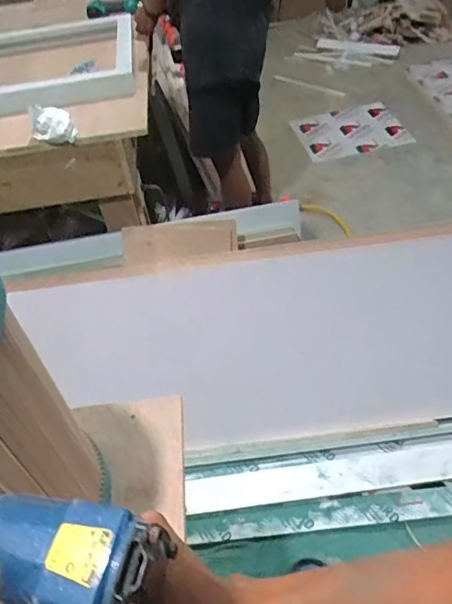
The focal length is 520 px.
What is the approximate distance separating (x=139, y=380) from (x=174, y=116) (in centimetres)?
113.8

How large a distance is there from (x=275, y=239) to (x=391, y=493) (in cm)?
82.1

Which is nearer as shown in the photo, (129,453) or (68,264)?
(129,453)

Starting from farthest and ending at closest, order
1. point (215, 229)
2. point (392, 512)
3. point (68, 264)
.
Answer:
1. point (68, 264)
2. point (215, 229)
3. point (392, 512)

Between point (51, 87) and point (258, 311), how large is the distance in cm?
91.6

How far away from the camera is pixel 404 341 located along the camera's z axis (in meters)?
1.830

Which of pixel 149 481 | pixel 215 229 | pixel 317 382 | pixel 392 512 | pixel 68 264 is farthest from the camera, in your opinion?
pixel 317 382

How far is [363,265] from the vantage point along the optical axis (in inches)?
61.76

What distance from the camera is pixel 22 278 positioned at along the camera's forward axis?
5.869ft

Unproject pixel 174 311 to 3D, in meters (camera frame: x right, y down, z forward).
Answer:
(-0.172, 0.033, 1.712)

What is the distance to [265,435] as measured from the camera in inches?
81.34

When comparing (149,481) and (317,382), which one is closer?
(149,481)

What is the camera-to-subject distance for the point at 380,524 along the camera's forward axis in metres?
1.359

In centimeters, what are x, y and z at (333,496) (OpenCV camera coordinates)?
(30.1, 54.6, 142.4)

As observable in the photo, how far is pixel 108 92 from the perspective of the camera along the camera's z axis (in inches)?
60.18

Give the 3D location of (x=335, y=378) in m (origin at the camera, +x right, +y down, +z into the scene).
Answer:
(0.417, 0.292, 1.951)

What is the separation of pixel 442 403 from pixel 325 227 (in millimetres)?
900

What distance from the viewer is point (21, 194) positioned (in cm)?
151.1

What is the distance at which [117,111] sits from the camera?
63.32 inches

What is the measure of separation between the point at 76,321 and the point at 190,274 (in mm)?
396

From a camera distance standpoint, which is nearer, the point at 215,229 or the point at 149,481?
the point at 149,481

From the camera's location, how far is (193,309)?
170.9cm

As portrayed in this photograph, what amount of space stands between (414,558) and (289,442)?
1.186 meters
